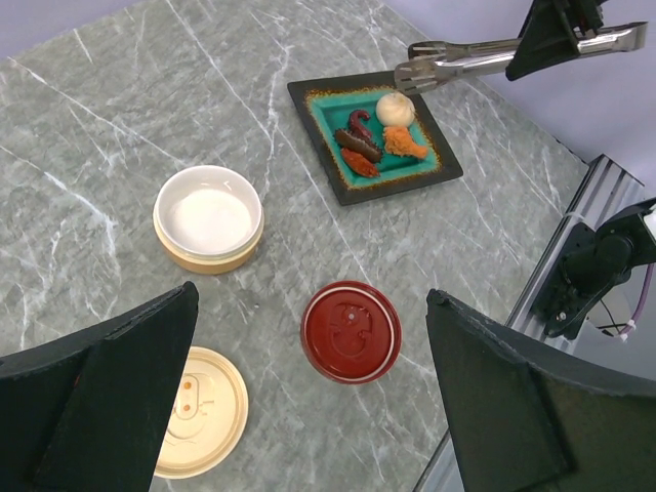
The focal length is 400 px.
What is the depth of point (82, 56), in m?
0.53
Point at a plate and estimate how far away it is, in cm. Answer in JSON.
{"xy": [324, 101], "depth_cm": 58.6}
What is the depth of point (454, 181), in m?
0.61
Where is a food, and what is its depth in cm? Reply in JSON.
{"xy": [400, 144], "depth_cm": 56.2}
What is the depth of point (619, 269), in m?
0.49
